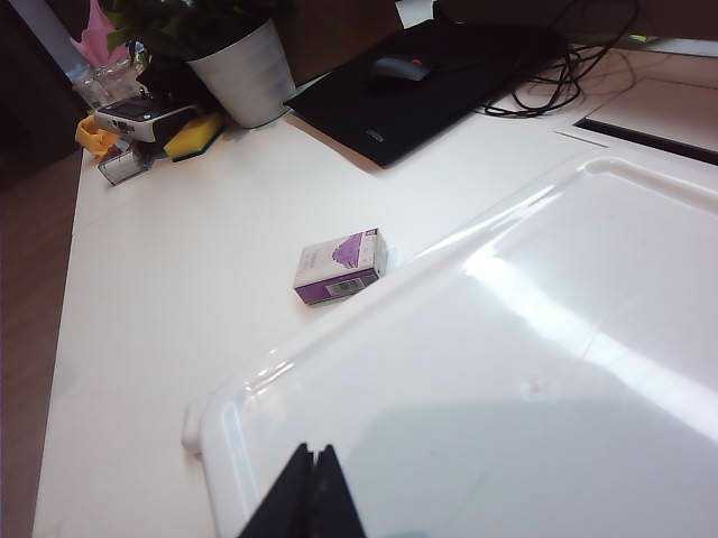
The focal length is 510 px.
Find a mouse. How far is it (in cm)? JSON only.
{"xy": [387, 67], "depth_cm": 68.0}
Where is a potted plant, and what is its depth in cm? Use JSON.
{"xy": [226, 39], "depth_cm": 78.6}
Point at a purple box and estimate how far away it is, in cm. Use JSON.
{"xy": [338, 268], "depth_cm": 42.1}
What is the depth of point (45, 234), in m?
3.289
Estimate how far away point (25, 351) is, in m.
2.226
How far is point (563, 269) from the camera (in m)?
0.357
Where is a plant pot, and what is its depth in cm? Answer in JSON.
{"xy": [248, 75], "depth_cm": 81.1}
